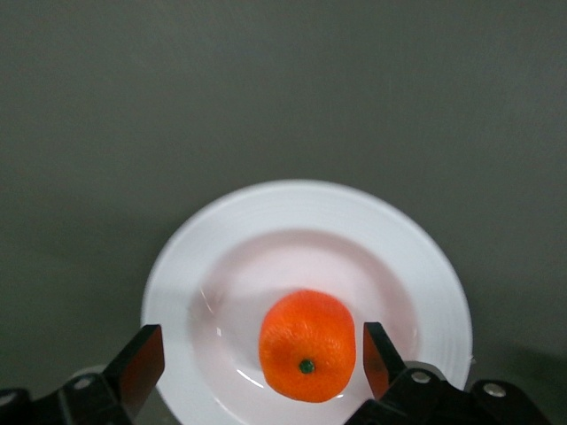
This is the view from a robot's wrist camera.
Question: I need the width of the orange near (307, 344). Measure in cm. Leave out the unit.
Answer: 6.2

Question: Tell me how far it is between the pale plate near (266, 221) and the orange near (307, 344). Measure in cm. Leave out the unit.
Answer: 8.6

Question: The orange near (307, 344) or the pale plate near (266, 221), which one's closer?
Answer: orange

